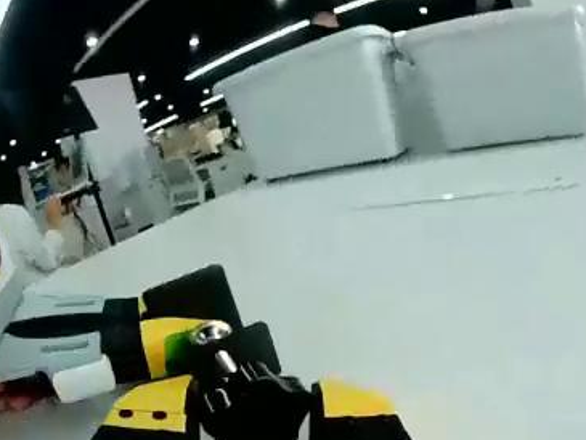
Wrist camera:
From the camera, how far is the surface at <252, 135>, in millimeters? Number only.
821
Which would the camera see as farther away: the surface at <469, 259> or the surface at <423, 113>?
surface at <423, 113>
So how far away from us is the surface at <156, 273> in this picture, in millimeters? Number only.
377
Estimate depth: the surface at <310, 207>. I need it in millimeters. Number only.
502
Distance of the surface at <81, 352> from the lens, in millimeters? Number only.
127
Depth reading at the surface at <201, 220>, in millimeters? Number only.
621
